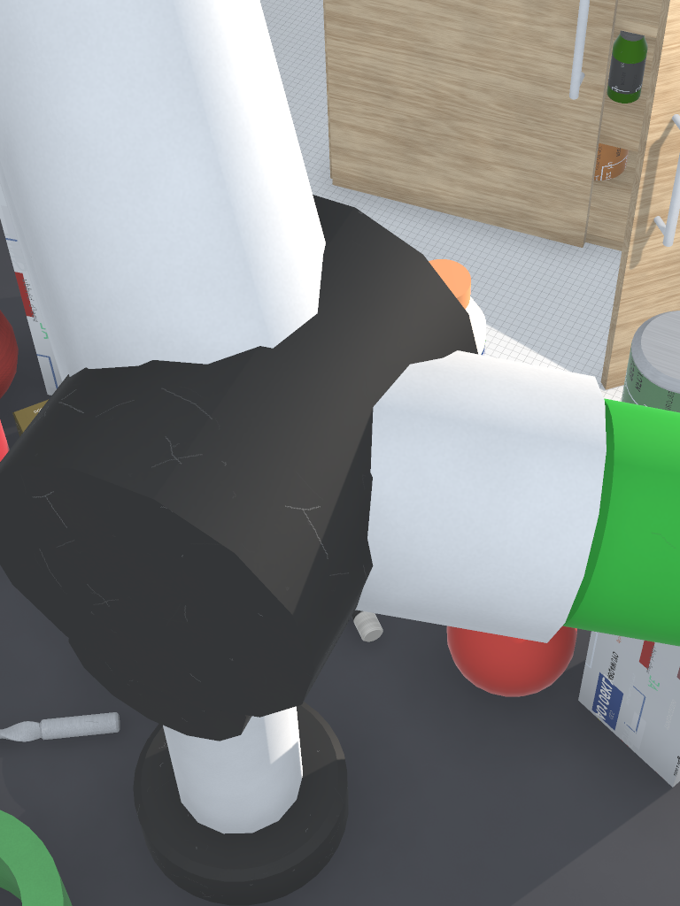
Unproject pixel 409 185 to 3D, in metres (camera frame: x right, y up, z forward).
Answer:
(0.094, 0.364, 2.112)

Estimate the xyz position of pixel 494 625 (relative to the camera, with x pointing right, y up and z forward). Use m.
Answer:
(0.032, -0.036, 0.319)

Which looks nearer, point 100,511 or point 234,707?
point 100,511

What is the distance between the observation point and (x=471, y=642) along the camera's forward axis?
0.740m

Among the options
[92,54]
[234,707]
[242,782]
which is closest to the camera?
[92,54]

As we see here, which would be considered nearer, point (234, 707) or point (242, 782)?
point (234, 707)

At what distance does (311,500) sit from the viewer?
0.287m

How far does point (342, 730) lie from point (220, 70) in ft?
1.718

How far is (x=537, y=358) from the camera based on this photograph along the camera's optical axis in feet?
6.435

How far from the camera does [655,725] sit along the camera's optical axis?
72.0cm

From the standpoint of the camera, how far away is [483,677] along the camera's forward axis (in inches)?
29.27

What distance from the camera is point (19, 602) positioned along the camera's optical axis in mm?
817

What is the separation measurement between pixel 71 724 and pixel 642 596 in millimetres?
498

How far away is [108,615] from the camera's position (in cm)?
31.5

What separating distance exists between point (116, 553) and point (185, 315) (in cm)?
4.7

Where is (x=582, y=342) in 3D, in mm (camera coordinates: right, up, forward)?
(308, 140, 1976)

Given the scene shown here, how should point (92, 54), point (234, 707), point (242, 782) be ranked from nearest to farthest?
point (92, 54), point (234, 707), point (242, 782)

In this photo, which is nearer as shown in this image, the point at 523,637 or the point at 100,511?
the point at 100,511

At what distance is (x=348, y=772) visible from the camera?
751mm

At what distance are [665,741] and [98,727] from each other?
272 mm

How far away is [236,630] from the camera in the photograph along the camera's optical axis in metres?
0.294

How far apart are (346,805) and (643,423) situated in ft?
1.445

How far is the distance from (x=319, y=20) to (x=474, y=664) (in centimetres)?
183.3
